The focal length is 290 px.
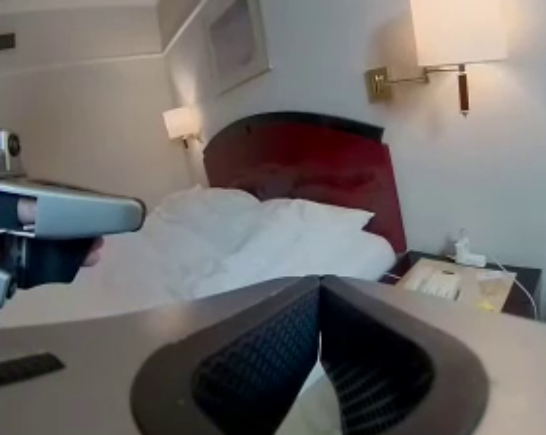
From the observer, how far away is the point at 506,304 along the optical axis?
2.301 ft

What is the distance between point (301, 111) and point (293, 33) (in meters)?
0.394

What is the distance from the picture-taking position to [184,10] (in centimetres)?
215.6

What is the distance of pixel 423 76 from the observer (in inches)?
31.98

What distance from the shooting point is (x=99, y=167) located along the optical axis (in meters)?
2.799

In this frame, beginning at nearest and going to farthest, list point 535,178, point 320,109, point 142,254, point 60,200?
point 60,200 → point 535,178 → point 320,109 → point 142,254

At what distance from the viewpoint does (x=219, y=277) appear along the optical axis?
3.358 ft

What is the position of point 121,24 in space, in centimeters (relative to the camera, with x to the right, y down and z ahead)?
(-177.9, -199.4, 262.2)

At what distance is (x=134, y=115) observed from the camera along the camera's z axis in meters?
2.898

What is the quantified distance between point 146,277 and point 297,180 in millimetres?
879

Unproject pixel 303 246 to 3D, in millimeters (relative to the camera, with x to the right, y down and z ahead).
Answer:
(107, 107, 1084)

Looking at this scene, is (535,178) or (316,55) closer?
(535,178)

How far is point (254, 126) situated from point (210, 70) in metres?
0.735

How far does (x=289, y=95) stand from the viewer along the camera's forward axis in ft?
4.638

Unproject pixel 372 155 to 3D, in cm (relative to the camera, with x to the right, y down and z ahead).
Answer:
(40.3, -24.0, 112.2)

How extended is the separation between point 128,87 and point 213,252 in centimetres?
248.7

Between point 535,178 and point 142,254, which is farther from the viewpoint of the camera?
point 142,254

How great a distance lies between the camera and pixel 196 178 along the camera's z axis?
3.114 meters

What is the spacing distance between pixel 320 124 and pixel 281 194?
23.29 inches

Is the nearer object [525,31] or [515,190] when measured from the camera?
[525,31]

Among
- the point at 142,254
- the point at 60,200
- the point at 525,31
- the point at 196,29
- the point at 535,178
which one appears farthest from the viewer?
the point at 196,29

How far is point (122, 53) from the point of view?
8.879 feet

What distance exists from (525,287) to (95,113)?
11.392 ft
